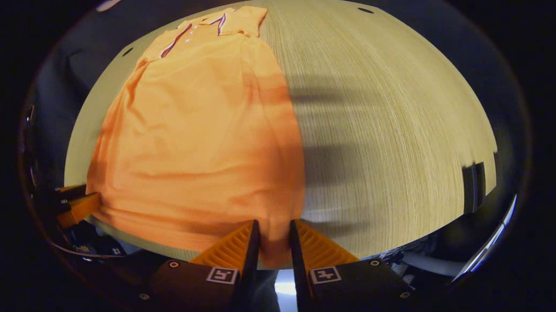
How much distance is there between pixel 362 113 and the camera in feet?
0.531

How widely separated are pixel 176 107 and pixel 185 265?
0.183 m

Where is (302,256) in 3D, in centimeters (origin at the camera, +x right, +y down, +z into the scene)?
(1.5, 6.6, 8.2)

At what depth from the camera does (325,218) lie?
0.439 ft

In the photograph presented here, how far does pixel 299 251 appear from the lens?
91 mm

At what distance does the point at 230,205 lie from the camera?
0.135 m

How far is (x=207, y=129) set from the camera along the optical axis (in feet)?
0.517

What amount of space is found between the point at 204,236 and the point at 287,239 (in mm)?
74

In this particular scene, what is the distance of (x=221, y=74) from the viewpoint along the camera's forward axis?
181 millimetres

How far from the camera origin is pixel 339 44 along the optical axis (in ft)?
0.668

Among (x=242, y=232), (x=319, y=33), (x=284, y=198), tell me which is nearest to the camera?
(x=242, y=232)

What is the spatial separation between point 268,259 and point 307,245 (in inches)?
2.13

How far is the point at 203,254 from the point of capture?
0.262 ft

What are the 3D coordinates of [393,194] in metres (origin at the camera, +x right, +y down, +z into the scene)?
(0.112, 0.042, 0.134)

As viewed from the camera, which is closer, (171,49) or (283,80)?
(283,80)

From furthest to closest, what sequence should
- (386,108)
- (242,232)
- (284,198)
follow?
1. (386,108)
2. (284,198)
3. (242,232)

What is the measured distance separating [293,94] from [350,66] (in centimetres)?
10.3

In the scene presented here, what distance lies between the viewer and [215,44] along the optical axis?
20.8cm

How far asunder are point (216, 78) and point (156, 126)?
9.8 cm

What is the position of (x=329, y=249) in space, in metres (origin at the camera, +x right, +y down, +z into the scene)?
(0.032, 0.066, 0.088)

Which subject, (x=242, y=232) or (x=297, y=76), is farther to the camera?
(x=297, y=76)

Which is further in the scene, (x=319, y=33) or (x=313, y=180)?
(x=319, y=33)
